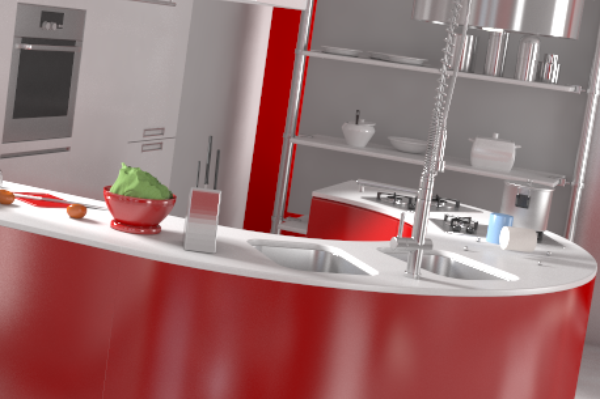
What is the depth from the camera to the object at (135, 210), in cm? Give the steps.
Edge pixels: (103, 193), (174, 204)
True span parallel to the image plane ≈ 22.3 cm
Apparent span = √((174 − 103)² + (204 − 193)²) = 72 px
Focal length ≈ 1160 px
Depth = focal length × true span / apparent span = 1160 × 22.3 / 72 = 359.3 cm
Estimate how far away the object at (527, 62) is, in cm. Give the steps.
Edge pixels: (530, 36), (525, 81)
True span parallel to the image plane ≈ 24.5 cm
Apparent span = √((530 − 525)² + (81 − 36)²) = 45 px
Depth = focal length × true span / apparent span = 1160 × 24.5 / 45 = 631.6 cm
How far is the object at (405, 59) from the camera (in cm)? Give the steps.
Edge pixels: (383, 55), (426, 60)
True span parallel to the image plane ≈ 24.1 cm
Apparent span = √((426 − 383)² + (60 − 55)²) = 43 px
Depth = focal length × true span / apparent span = 1160 × 24.1 / 43 = 650.1 cm
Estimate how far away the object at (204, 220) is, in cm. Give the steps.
Edge pixels: (204, 189), (199, 252)
True span parallel to the image plane ≈ 18.8 cm
Apparent span = √((204 − 199)² + (252 − 189)²) = 63 px
Depth = focal length × true span / apparent span = 1160 × 18.8 / 63 = 346.2 cm
